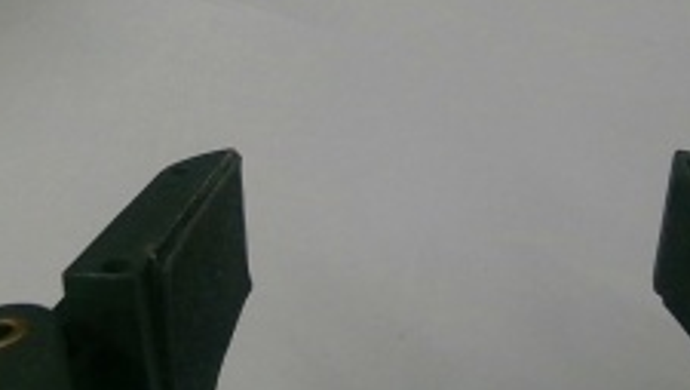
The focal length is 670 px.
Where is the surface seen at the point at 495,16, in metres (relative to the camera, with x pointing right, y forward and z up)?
(0.065, 0.281, 0.077)

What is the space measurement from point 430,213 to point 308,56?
4.30 inches

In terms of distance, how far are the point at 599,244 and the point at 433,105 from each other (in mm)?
85

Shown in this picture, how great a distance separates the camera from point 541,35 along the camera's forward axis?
265mm

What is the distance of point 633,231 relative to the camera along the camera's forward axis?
18.7cm

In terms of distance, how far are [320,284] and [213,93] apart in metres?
0.115

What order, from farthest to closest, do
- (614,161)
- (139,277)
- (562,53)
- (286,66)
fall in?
(286,66)
(562,53)
(614,161)
(139,277)

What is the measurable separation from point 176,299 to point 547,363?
115 mm

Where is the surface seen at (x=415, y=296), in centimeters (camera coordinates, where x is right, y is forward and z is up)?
(2.0, 18.6, -2.8)

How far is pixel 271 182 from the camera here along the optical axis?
0.232 m

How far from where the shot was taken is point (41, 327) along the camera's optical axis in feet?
0.238

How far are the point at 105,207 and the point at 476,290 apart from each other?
132mm

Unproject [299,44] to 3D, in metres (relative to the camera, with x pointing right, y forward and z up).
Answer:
(-0.019, 0.293, 0.066)

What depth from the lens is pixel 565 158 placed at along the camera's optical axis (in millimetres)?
213

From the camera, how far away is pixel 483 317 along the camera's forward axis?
0.177 m

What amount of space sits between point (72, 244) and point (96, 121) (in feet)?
0.225

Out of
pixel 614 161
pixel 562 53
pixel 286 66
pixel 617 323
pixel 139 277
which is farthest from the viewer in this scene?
pixel 286 66

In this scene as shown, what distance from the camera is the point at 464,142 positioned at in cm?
22.8

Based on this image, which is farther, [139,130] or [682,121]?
[139,130]

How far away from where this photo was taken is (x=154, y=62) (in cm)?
30.3

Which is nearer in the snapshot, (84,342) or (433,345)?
(84,342)

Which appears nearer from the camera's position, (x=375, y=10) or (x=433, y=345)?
(x=433, y=345)

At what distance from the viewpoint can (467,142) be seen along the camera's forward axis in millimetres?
228
